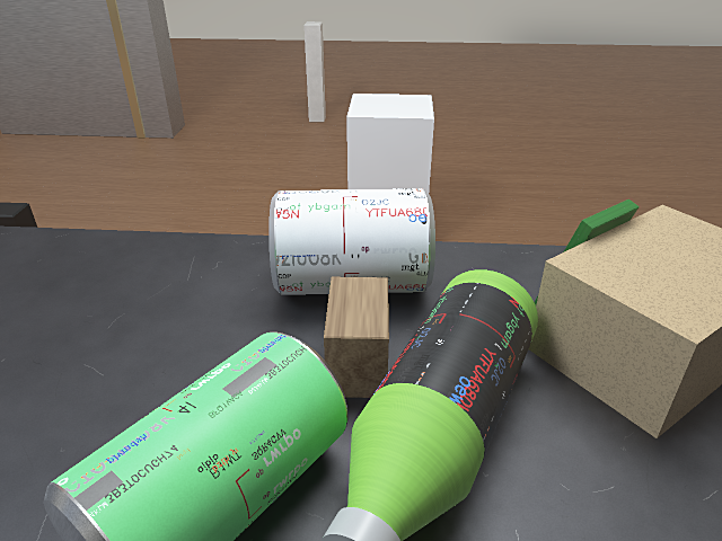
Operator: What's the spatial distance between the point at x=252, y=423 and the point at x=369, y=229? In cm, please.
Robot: 16.9
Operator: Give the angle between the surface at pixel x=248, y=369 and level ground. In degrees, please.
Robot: 4
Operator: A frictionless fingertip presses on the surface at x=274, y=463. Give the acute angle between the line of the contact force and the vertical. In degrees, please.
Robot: 71
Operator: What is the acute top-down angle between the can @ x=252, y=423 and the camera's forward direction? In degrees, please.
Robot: 38
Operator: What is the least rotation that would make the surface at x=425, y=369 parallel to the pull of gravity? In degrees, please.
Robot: 79
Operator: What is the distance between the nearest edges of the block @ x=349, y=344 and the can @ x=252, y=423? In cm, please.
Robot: 2.2
